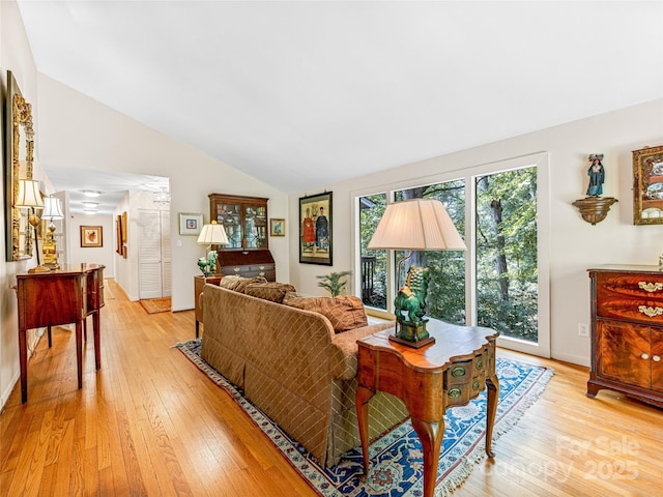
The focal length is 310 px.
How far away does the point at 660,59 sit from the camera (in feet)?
7.14

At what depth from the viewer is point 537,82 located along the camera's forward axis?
100 inches

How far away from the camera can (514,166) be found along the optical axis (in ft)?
10.6

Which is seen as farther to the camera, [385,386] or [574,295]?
[574,295]

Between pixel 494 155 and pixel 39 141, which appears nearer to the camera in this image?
pixel 494 155

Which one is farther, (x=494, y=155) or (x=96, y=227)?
(x=96, y=227)

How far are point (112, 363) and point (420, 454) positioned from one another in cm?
289

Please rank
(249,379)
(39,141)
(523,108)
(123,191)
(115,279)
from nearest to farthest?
(249,379) → (523,108) → (39,141) → (123,191) → (115,279)

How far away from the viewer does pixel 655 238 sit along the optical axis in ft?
8.03

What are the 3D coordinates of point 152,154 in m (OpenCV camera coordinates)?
(-2.92, -1.53, 5.11)

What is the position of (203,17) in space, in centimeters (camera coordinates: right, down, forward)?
(-110, -198, 268)

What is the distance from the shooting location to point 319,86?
10.7ft

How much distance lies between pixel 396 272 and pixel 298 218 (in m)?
2.58

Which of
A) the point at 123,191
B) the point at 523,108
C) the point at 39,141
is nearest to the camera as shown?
the point at 523,108

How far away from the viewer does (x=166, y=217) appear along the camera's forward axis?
258 inches

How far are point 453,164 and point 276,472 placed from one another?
3.50 m

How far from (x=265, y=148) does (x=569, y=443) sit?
4.75 meters

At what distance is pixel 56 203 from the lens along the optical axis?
9.50 feet

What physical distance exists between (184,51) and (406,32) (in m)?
2.21

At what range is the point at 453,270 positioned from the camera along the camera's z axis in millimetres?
3801

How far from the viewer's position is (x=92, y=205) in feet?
25.9

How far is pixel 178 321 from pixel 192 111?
3.00 metres

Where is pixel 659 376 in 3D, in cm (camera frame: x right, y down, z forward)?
(217, 85, 206)
